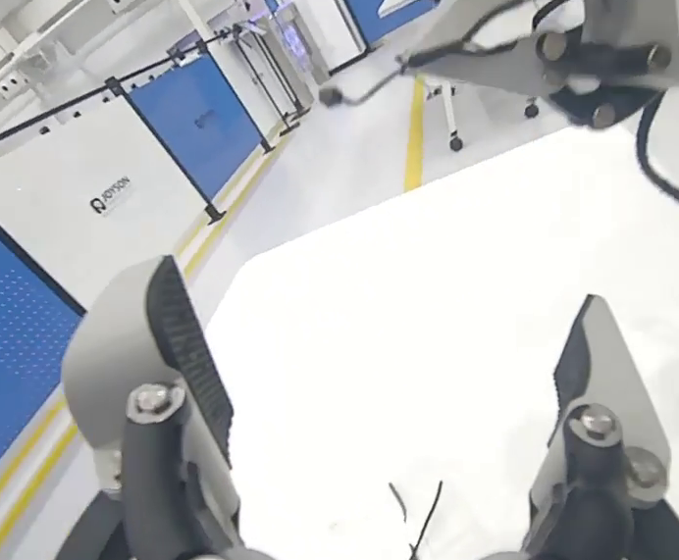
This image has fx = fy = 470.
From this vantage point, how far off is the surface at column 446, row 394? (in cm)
About 36.0 cm.
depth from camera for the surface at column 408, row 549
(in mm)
About 280 mm.
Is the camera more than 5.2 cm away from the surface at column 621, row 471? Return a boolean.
True
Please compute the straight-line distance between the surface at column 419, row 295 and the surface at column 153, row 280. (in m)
About 0.393 m.
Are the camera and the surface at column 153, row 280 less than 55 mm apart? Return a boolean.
False
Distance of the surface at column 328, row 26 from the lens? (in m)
About 4.764 m.
